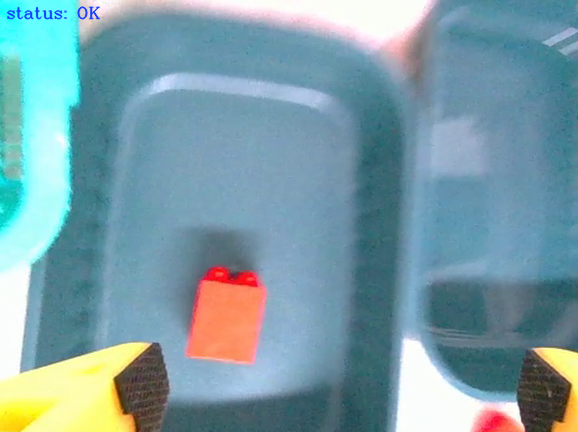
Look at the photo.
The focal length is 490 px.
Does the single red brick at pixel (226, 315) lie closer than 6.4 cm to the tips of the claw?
no
